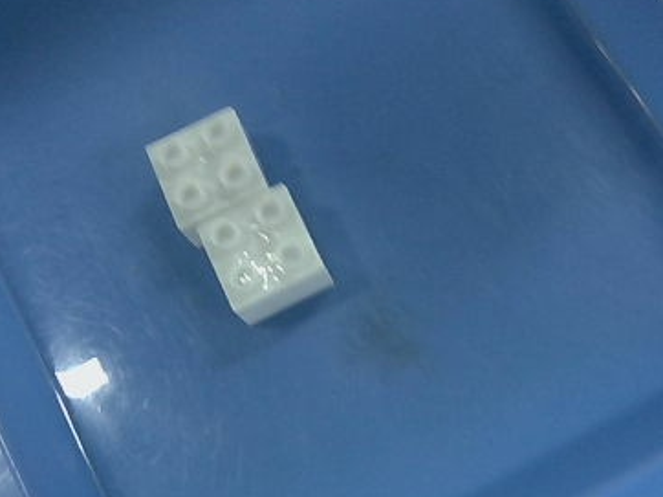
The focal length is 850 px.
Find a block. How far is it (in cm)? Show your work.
Position in the image: (262, 254)
Edges: (238, 205), (289, 307)
Apparent size = √((289 - 238)² + (307 - 205)²) = 114 px
Physical size ≈ 3.6 cm
Depth = focal length · physical size / apparent size = 850 · 3.6 / 114 = 26.8 cm
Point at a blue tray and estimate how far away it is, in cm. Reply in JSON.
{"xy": [625, 310], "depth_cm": 26.7}
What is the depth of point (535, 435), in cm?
26.4
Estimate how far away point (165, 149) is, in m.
0.278
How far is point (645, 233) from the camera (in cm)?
27.0
